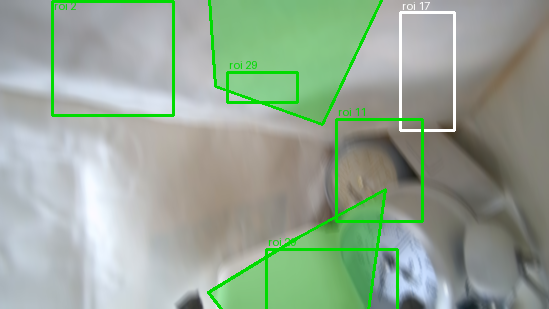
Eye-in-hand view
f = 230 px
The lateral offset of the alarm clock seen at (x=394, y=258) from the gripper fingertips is 6 cm to the right.
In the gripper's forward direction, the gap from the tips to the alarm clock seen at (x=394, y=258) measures 5 cm.
